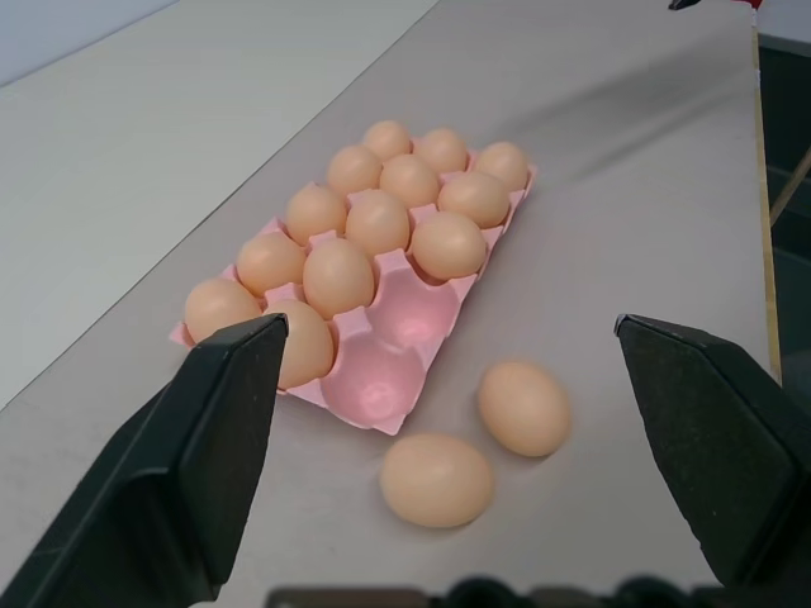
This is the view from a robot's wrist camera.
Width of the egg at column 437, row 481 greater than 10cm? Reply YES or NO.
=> NO
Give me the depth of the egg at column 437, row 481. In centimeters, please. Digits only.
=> 19.7
